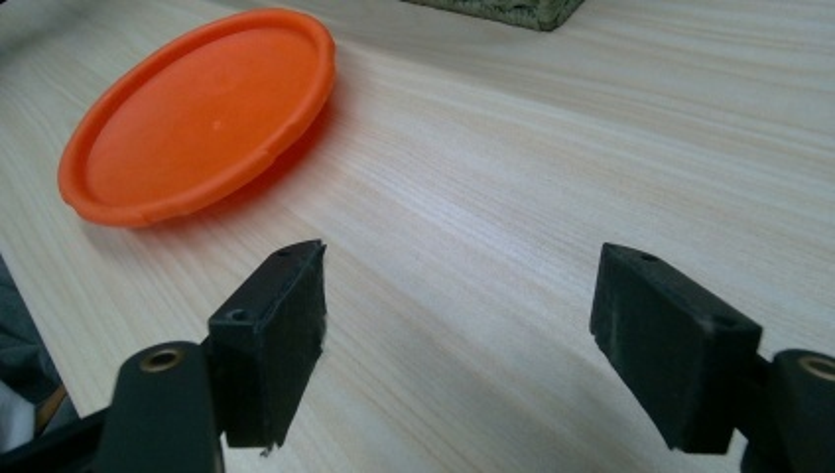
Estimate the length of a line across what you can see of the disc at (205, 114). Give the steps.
Actual size ≈ 14.2 cm
Edges: (71, 204), (327, 34)
Size in the image = √((327 − 71)² + (204 − 34)²) = 307 px
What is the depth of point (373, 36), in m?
0.242
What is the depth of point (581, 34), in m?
0.197
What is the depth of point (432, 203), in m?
0.166
